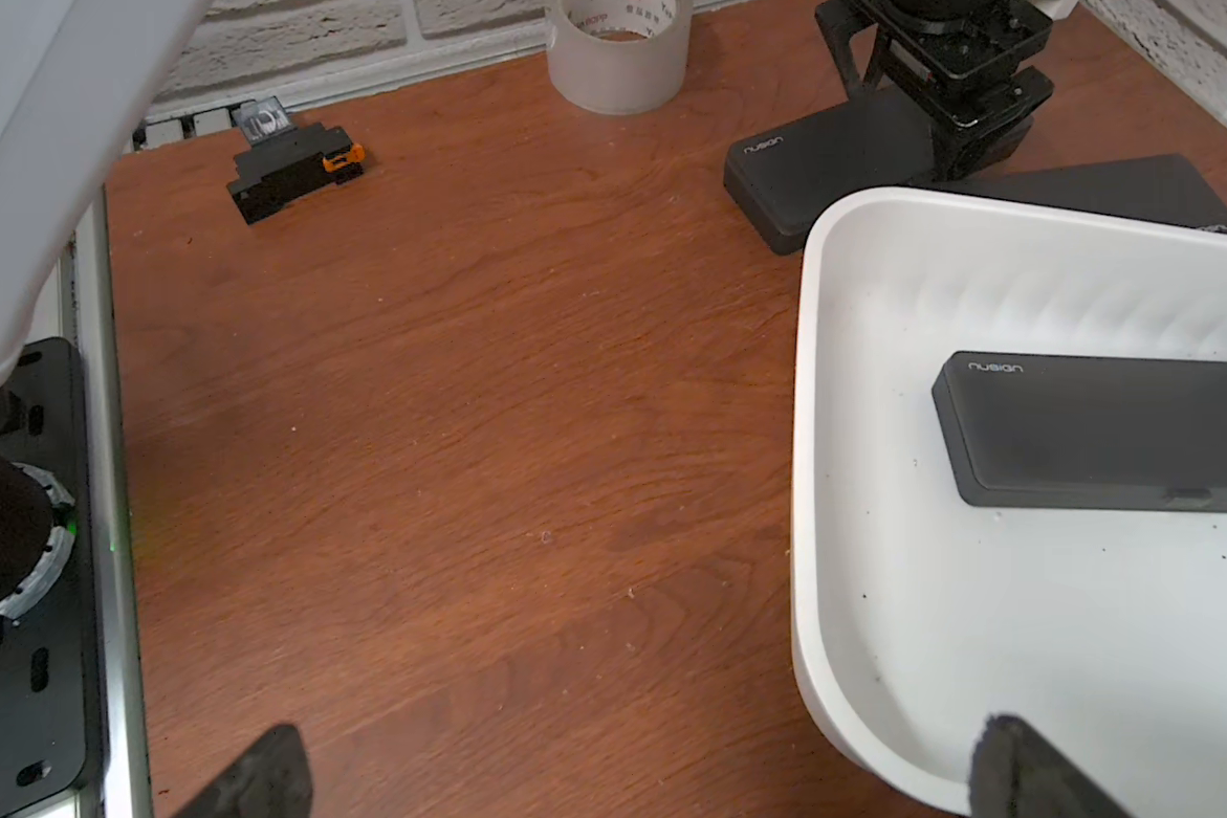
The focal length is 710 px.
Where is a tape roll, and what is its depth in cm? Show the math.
Location: (616, 16)
Edge pixels: (547, 40), (687, 40)
Apparent span = 687 − 547 = 140 px
True span ≈ 9.0 cm
Distance from the camera = focal length × true span / apparent span = 710 × 9.0 / 140 = 45.6 cm
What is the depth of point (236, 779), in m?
0.079
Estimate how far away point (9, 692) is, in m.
0.266
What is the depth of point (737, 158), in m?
0.421
